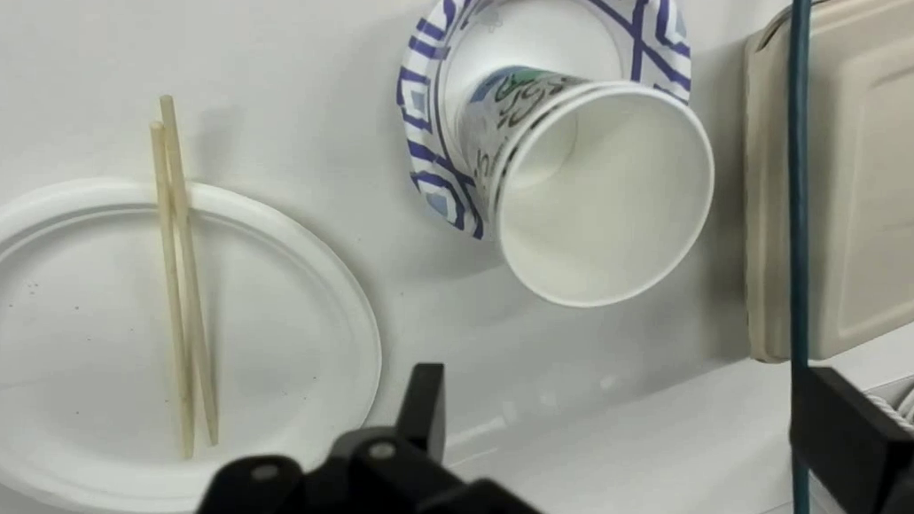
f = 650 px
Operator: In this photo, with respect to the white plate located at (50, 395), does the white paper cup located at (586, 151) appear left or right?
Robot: Right
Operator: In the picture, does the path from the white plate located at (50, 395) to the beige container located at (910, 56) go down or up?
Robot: Up
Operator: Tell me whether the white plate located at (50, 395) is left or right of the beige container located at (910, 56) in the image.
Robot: Left
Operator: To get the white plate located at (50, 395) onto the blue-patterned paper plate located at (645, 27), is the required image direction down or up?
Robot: Up
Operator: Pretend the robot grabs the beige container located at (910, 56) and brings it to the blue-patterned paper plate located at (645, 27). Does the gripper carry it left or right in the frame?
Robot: Left
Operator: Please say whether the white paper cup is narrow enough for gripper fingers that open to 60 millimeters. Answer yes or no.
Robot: No
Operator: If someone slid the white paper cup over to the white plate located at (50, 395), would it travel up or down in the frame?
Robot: Down
